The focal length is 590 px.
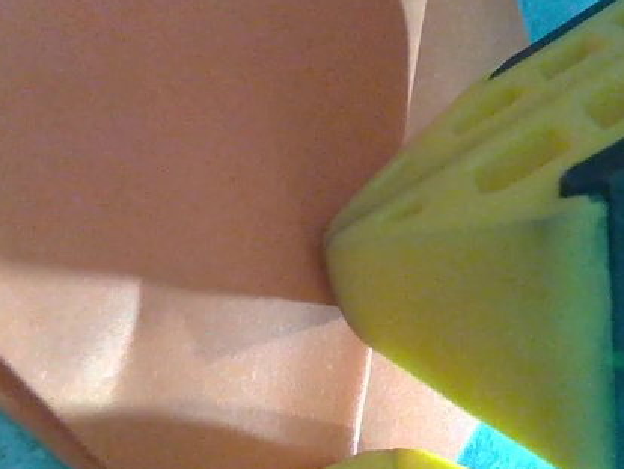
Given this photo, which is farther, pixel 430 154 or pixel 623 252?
pixel 430 154

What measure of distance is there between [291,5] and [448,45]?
0.030m

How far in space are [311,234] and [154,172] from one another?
23 millimetres

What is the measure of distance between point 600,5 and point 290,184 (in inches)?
2.03

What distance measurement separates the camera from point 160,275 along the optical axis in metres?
0.067

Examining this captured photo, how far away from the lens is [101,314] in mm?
64

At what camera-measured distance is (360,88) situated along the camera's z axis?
8.2 cm

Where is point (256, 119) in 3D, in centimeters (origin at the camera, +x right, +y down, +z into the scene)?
(-0.6, -1.4, 7.2)

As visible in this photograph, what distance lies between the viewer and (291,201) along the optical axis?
77mm

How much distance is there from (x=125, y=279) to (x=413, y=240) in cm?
3.1

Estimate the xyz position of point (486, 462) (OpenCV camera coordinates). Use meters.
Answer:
(0.035, 0.046, 0.115)

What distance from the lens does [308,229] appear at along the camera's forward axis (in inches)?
3.12

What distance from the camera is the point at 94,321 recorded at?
0.063m

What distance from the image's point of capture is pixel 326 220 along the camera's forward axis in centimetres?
8.1

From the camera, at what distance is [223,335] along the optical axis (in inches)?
2.86

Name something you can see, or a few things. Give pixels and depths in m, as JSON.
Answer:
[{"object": "paper", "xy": [165, 172], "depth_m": 0.066}]

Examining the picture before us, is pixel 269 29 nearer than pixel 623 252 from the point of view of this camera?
No
